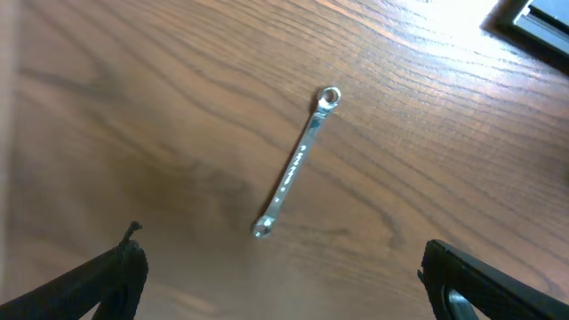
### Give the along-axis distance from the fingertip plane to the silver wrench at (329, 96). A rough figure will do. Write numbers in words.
Seven inches

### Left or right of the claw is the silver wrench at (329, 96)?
Right

